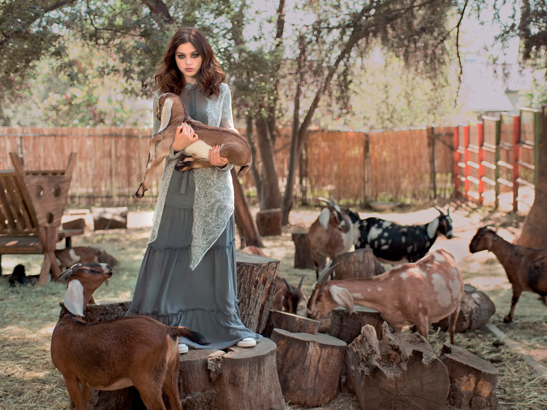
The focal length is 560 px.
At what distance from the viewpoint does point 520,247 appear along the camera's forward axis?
571 cm

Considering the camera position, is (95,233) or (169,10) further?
(95,233)

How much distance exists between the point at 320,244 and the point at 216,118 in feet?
12.2

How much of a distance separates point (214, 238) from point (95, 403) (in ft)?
3.73

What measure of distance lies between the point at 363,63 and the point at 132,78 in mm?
4116

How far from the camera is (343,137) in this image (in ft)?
47.9

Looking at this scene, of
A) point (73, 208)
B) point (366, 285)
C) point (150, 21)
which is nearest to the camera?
point (366, 285)

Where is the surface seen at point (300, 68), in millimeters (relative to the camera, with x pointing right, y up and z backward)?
(415, 2130, -8750)

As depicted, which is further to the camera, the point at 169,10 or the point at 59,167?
the point at 59,167

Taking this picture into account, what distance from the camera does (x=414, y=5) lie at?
820 cm

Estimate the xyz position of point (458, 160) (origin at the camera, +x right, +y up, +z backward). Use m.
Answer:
(4.77, 1.14, -14.43)

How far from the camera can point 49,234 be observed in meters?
6.70

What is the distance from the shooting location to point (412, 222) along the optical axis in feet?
37.7

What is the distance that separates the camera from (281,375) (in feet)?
11.8

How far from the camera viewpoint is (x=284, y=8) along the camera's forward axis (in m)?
9.30

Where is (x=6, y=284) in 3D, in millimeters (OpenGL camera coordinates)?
(-3226, -965, -6777)

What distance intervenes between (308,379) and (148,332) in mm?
1260

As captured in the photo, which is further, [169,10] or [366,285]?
[169,10]

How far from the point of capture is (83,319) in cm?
306

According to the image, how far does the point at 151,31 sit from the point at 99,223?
5.40 m

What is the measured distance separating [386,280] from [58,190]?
4515mm

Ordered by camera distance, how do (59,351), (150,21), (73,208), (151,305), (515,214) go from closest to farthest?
(59,351) < (151,305) < (150,21) < (515,214) < (73,208)

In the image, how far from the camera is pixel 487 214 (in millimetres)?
11305
